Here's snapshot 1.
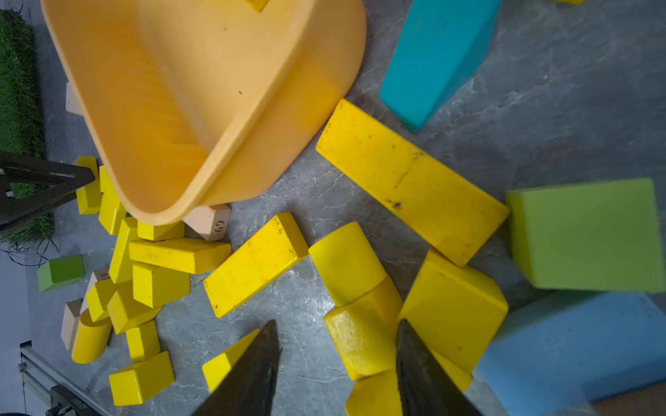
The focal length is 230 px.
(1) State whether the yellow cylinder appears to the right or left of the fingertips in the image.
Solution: Left
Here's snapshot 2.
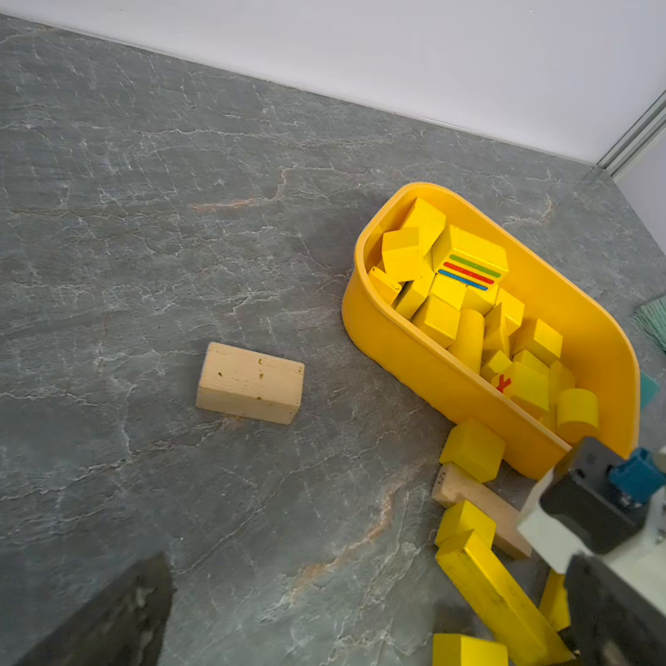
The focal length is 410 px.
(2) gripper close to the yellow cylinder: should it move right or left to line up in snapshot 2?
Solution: Right
